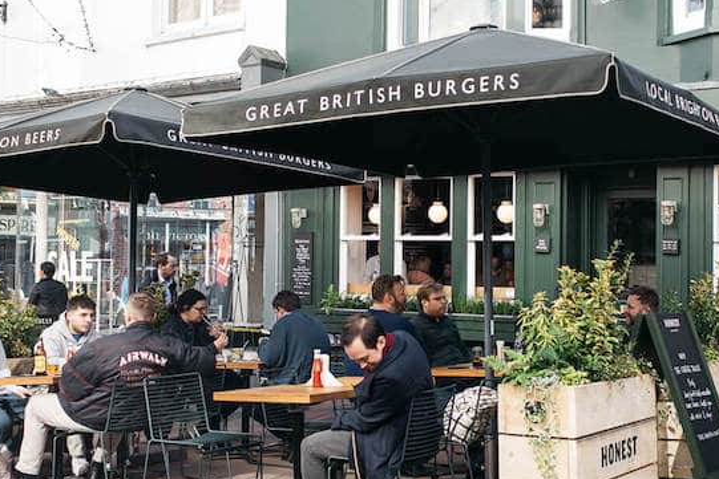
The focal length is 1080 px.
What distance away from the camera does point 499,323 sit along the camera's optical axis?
12923mm

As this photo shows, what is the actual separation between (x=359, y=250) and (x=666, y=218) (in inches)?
171

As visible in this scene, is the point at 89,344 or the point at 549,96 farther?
the point at 89,344

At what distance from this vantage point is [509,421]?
20.3ft

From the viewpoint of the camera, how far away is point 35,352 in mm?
8944

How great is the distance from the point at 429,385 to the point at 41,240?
43.3 ft

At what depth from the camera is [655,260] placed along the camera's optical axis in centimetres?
1266

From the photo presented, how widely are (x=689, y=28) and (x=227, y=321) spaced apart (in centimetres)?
764

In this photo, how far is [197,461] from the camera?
9.35 metres

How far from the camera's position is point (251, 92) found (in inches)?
293

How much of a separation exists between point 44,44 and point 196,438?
12446 millimetres

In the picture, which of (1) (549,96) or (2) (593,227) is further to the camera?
(2) (593,227)

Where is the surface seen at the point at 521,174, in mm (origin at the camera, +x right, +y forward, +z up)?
(1983, 13146, 796)

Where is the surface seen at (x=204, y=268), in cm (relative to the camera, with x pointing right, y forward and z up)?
(-235, 1630, -44)

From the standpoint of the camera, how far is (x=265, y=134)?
322 inches

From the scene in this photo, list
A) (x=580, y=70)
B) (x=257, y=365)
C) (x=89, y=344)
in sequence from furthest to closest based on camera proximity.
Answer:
(x=257, y=365)
(x=89, y=344)
(x=580, y=70)

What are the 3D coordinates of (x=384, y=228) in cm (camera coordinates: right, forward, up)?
(34, 1437, 14)

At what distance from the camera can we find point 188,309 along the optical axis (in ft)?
30.4

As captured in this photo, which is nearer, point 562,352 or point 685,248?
point 562,352

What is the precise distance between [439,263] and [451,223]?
0.56 m

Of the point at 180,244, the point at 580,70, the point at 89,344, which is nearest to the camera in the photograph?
the point at 580,70

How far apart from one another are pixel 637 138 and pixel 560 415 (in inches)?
133

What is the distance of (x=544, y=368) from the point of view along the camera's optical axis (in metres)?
6.23
